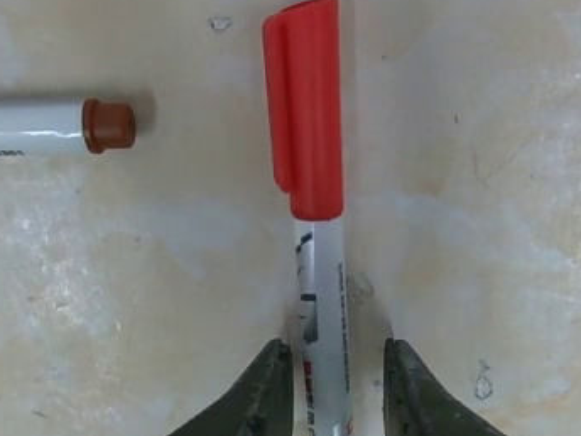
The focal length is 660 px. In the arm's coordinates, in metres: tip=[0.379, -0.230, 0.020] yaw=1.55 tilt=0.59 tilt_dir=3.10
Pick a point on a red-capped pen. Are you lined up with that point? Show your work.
Red-capped pen: at (303, 31)
Going straight down, the gripper lands at: (340, 358)
Gap right in the picture ≈ -0.006 m
Gap up in the picture ≈ 0.069 m
Picture right, in the arm's axes = (cos(yaw), sin(yaw)) = (cos(1.55), sin(1.55)) = (0.021, 1.000)
Picture up, in the arm's axes = (-sin(yaw), cos(yaw)) = (-1.000, 0.021)
Move = gap right * picture right + gap up * picture up = -0.006 * (0.021, 1.000) + 0.069 * (-1.000, 0.021) = (-0.069, -0.005) m
New position = tip + move = (0.379, -0.230) + (-0.069, -0.005) = (0.310, -0.235) m
Length of the move = sqrt((-0.069)^2 + (-0.005)^2) = 0.069 m
Lined up (within 0.02 m)? 0.069 >= 0.02, so no
